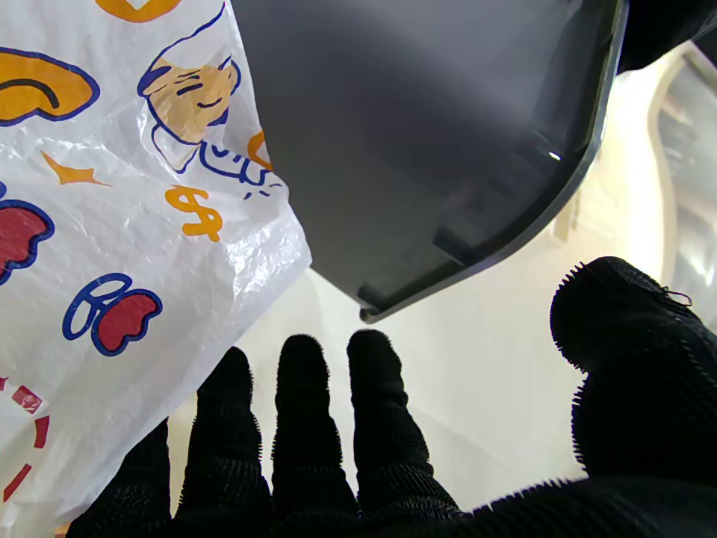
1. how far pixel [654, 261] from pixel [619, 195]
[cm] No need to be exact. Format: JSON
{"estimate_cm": 12}
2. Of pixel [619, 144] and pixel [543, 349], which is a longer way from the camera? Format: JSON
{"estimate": "pixel [619, 144]"}
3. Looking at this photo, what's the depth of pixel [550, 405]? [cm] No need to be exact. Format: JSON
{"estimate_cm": 53}
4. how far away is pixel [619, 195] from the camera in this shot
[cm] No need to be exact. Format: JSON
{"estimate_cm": 71}
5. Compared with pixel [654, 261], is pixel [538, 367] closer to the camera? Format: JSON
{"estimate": true}
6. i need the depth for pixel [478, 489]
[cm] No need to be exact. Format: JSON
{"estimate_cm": 47}
